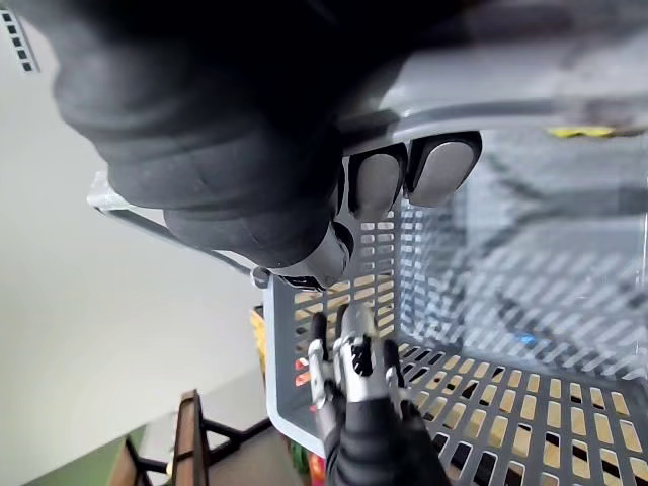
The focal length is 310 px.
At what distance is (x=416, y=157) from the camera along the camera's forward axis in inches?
3.54

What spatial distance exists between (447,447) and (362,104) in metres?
0.269

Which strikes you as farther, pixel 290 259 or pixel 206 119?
pixel 290 259

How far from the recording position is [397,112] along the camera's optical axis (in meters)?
0.066

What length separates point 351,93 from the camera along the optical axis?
2.40 inches

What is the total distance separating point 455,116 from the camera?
0.065 metres

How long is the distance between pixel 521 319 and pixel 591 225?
10.0 cm

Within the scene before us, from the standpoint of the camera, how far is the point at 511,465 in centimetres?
21.6

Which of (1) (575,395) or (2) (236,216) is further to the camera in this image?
(1) (575,395)

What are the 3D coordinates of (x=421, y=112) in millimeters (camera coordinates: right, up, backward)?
(23, 30, -65)

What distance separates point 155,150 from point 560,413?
331 mm

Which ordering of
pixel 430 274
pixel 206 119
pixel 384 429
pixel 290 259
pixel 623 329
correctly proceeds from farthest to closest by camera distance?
pixel 430 274
pixel 623 329
pixel 384 429
pixel 290 259
pixel 206 119

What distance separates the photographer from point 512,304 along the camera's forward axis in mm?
296

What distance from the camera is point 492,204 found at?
299 mm

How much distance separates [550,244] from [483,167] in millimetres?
93

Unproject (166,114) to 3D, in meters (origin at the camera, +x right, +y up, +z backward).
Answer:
(-0.021, 0.020, -0.044)

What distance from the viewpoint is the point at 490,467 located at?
0.215 m

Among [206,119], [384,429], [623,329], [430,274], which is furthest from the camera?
[430,274]

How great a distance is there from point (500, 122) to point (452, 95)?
13 millimetres

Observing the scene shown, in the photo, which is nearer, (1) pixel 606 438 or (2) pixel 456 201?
(1) pixel 606 438

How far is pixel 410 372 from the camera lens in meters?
0.323

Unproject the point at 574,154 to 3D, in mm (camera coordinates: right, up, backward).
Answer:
(214, 81, -250)

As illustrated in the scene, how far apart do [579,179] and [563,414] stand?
0.192 m
